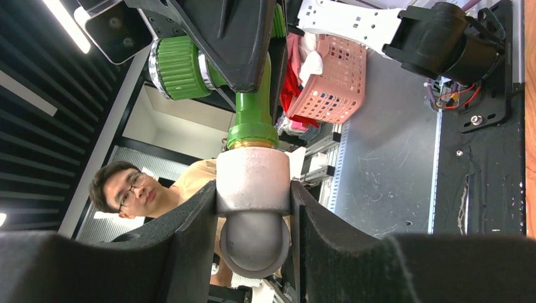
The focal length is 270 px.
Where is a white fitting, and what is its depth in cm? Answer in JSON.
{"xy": [251, 167], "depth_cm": 12.5}
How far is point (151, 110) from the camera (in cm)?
391.0
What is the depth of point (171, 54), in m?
0.153
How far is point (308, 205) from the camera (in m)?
0.101
